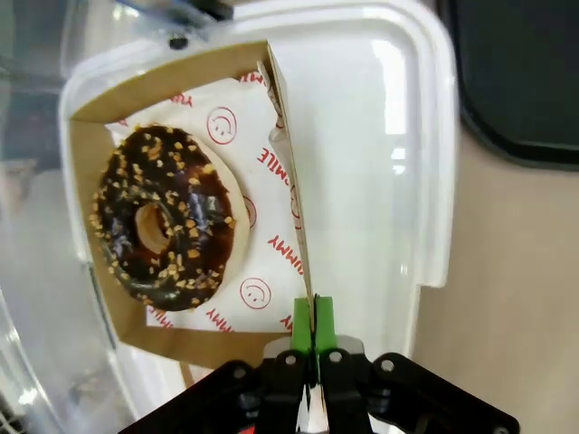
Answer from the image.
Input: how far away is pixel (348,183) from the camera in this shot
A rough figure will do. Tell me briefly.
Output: Roughly 21 cm from the viewpoint.
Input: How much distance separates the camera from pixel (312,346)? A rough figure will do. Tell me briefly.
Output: About 11 cm from the camera.
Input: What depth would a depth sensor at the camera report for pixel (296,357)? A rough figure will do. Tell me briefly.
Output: Maybe 10 cm.
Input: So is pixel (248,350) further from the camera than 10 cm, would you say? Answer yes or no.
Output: Yes.
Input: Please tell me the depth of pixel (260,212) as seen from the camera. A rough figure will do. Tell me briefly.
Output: About 16 cm from the camera.
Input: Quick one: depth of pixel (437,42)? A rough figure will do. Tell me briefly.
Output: I'd estimate 15 cm.
